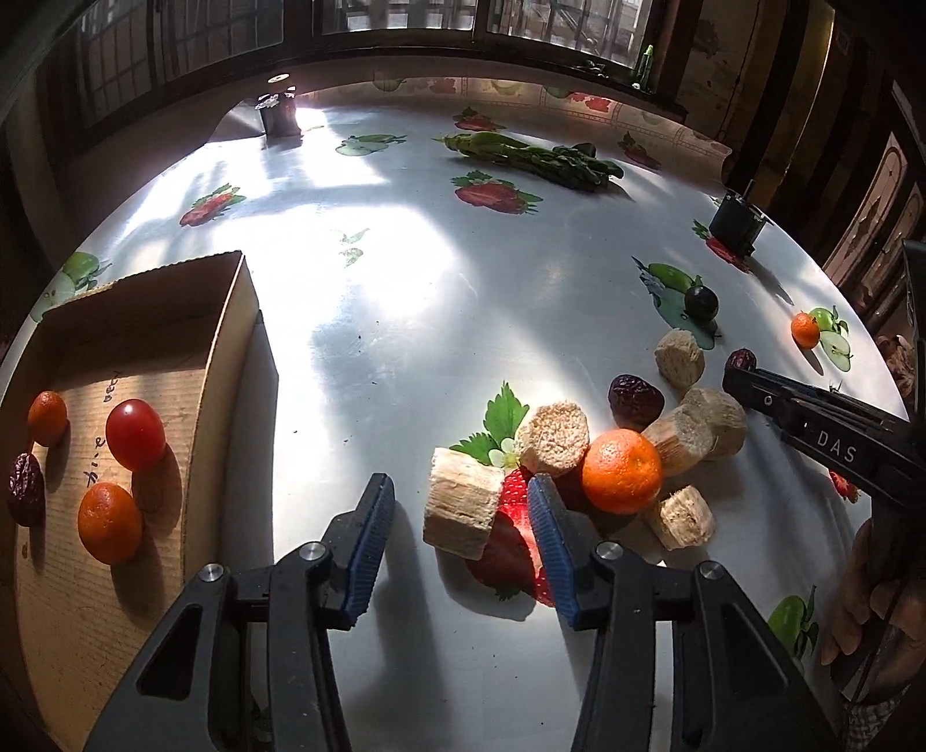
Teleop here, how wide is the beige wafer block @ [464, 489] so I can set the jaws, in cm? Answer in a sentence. The width of the beige wafer block @ [464, 489] is 2.0 centimeters.
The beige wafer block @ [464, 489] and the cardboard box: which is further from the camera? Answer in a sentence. Of the beige wafer block @ [464, 489] and the cardboard box, the more distant from the viewpoint is the cardboard box.
